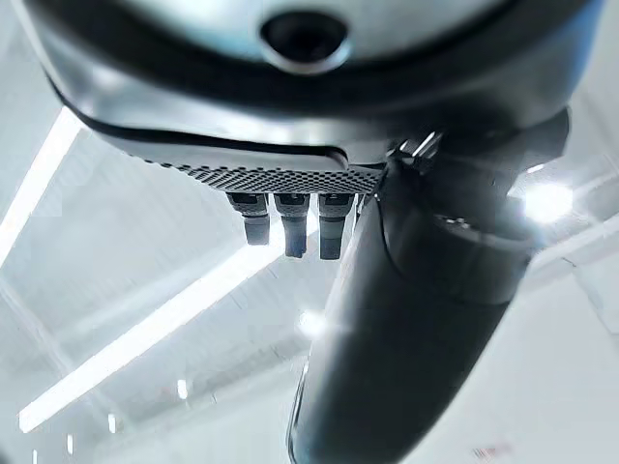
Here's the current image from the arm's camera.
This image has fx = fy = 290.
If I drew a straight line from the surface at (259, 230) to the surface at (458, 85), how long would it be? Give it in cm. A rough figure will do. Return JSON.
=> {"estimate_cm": 14}
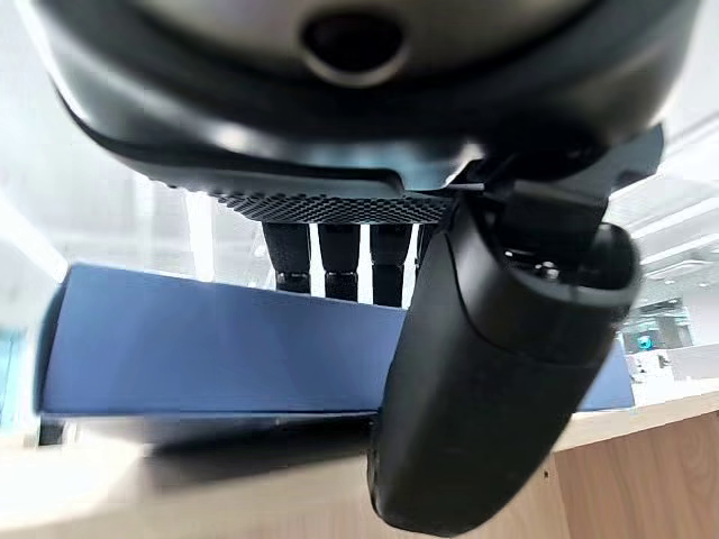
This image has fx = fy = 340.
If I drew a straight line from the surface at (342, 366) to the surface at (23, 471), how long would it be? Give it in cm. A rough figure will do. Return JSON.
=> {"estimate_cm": 13}
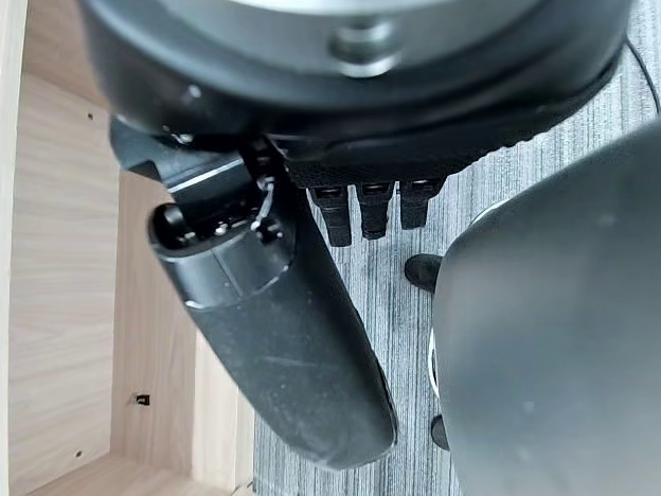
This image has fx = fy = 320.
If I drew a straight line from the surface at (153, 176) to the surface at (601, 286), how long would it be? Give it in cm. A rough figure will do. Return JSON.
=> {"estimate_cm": 11}
